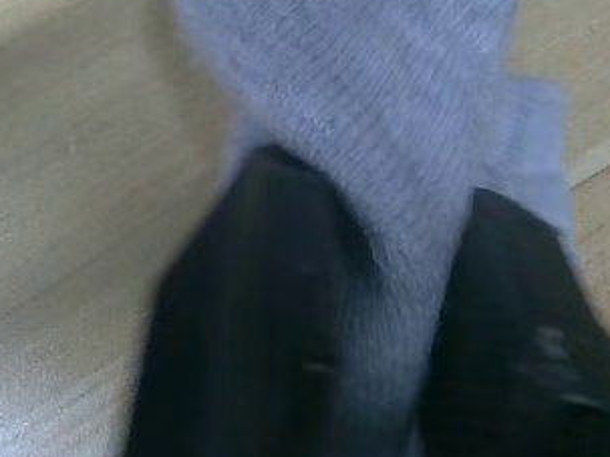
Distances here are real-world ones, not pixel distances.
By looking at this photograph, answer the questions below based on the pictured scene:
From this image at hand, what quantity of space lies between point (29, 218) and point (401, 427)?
62 millimetres

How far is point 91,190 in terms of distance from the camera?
0.11 meters

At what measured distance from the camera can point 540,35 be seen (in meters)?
0.12

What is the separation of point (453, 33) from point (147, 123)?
4.4cm

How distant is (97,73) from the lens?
11.4cm

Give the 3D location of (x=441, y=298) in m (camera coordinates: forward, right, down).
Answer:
(0.075, 0.013, 0.006)

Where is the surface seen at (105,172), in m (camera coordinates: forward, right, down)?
(0.112, -0.028, -0.008)

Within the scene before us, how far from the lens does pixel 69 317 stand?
10.8 centimetres

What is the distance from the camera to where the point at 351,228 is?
0.251 ft

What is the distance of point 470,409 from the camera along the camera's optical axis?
2.75 inches

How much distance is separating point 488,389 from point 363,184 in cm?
2.3

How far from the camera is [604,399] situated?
65 mm

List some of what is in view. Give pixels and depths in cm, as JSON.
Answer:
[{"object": "grey sock", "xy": [353, 27], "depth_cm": 9.2}]

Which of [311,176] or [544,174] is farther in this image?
[544,174]

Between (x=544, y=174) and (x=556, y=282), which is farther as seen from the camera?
(x=544, y=174)

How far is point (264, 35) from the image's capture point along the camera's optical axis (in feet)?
0.30

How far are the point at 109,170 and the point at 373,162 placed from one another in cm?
4.6
